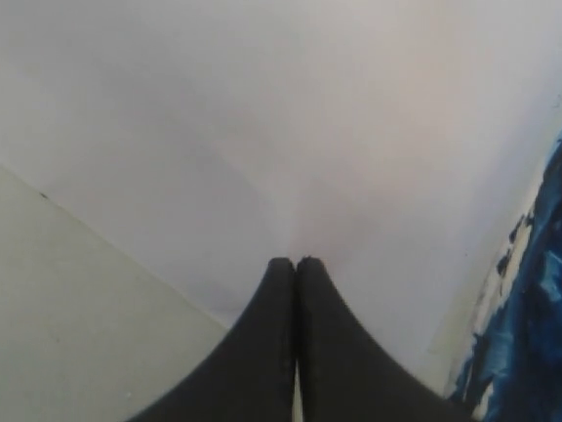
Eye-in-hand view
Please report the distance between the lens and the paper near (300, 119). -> Estimated at 14.2 centimetres.
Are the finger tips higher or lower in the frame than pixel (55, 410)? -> In the frame, the finger tips appear higher than pixel (55, 410).
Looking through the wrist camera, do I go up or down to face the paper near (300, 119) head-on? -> Up, as the camera sees it.
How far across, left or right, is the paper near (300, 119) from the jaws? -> About 0.2 centimetres to the right.
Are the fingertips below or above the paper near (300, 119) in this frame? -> In the frame, the fingertips are below the paper near (300, 119).
